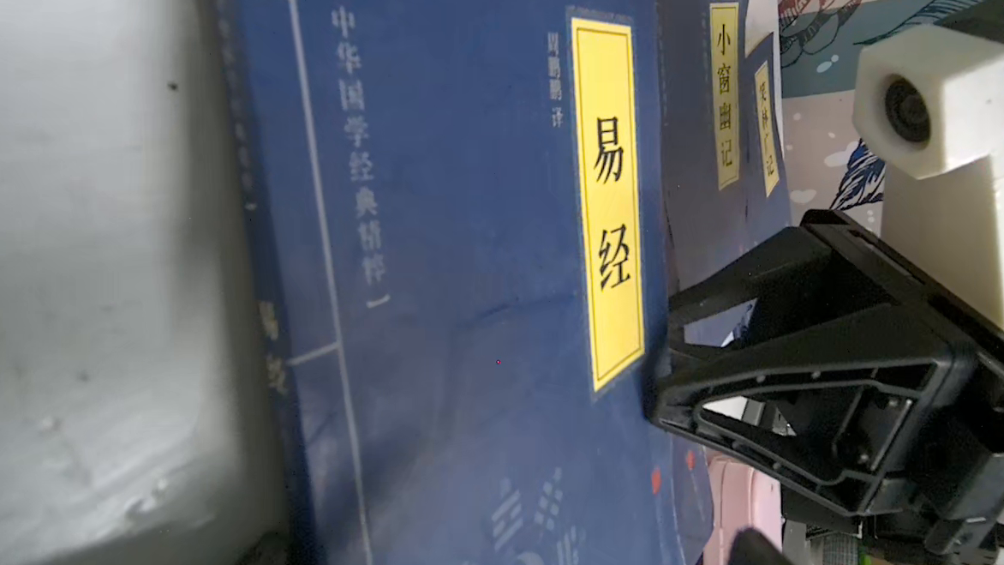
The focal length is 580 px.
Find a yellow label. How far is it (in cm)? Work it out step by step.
Location: (602, 43)
Endpoints: (600, 21), (618, 373)
Size in pixels = √((618 - 600)² + (373 - 21)²) = 352 px
Physical size ≈ 9.5 cm
Distance = focal length · physical size / size in pixels = 580 · 9.5 / 352 = 15.7 cm
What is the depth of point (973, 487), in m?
0.170
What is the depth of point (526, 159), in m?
0.134
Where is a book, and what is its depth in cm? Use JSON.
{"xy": [442, 64], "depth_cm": 11.1}
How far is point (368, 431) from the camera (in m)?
0.101
